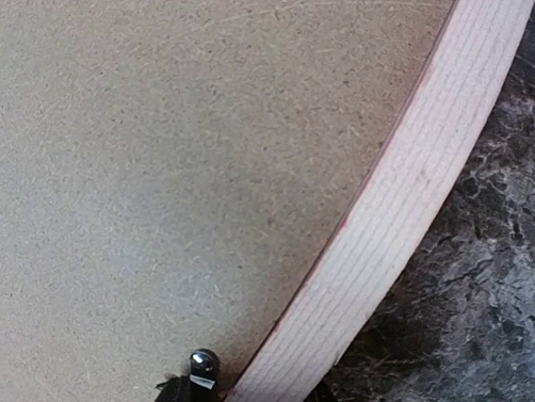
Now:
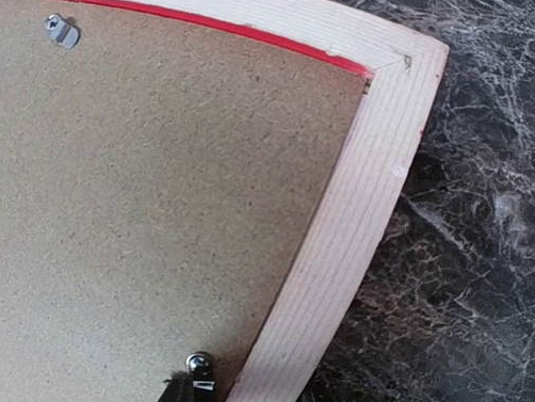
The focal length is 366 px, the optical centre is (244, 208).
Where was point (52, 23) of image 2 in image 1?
out of view
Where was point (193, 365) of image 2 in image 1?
moved
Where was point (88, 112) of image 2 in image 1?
out of view
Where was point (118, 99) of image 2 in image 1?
out of view
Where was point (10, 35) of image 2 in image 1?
out of view
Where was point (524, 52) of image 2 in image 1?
out of view
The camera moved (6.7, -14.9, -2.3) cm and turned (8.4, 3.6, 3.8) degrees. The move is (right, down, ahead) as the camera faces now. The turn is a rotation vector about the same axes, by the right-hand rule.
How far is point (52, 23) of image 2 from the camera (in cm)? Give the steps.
Same point in image 1: out of view, so can't triangulate
Estimated depth: about 11.1 cm
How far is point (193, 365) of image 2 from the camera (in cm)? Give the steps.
Same point in image 1: it moved, so can't triangulate
Estimated depth: about 9.6 cm
